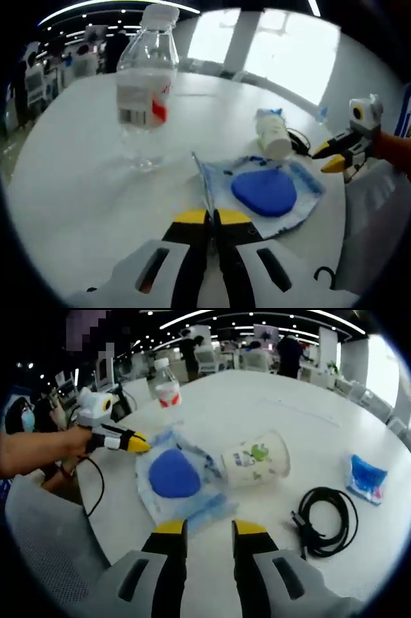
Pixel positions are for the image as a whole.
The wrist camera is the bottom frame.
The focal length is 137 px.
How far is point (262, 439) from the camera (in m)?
0.16
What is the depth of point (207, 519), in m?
0.16
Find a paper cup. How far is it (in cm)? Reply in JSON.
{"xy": [253, 458], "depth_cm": 15.0}
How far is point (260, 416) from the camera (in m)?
0.33
